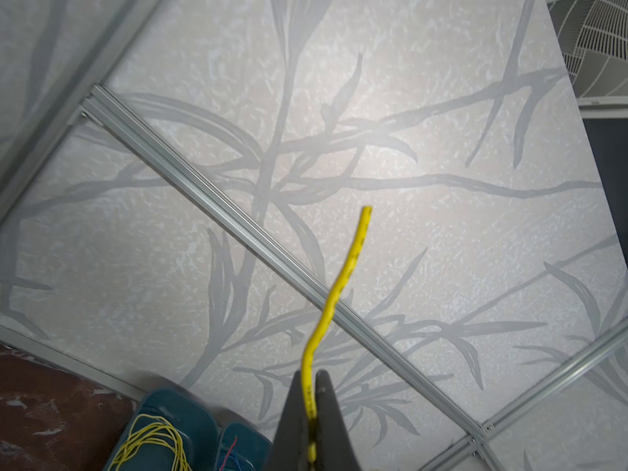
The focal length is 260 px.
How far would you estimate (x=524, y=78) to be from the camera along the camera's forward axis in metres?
0.444

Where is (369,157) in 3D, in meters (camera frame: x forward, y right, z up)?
(0.451, 0.094, 0.123)

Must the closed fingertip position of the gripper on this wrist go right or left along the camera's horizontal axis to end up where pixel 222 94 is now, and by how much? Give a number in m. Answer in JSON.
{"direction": "left", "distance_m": 0.129}

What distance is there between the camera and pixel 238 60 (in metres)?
0.362

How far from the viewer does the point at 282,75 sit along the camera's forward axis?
1.243ft

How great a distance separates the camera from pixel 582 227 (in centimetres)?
59.2

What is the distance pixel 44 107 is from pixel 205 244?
251 mm

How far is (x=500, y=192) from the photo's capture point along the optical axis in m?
0.523

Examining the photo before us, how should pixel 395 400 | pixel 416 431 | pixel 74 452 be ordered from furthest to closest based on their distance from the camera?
1. pixel 416 431
2. pixel 395 400
3. pixel 74 452

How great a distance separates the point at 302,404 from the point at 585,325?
1.020 metres

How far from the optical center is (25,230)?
1.282ft

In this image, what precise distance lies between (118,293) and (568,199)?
2.926 ft

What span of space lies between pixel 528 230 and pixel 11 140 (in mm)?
873

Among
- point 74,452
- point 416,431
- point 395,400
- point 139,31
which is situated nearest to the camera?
point 139,31

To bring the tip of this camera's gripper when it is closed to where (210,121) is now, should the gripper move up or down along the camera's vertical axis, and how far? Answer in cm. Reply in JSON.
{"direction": "up", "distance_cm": 20.6}

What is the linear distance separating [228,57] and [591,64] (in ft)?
7.253

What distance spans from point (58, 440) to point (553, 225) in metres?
0.963

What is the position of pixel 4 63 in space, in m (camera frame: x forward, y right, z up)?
(0.245, -0.289, 0.150)

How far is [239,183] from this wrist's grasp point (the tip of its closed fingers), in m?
0.375

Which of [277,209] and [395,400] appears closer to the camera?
[277,209]

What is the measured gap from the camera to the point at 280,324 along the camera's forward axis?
551mm

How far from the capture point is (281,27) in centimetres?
35.7

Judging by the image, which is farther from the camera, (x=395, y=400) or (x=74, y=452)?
(x=395, y=400)

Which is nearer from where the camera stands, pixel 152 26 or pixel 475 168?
pixel 152 26

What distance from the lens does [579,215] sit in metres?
0.577

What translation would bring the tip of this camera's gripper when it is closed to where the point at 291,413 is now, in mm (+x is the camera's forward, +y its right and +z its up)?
(-21, -5, 5)

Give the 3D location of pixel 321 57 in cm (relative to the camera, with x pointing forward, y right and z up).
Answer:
(38.0, 1.1, 24.0)
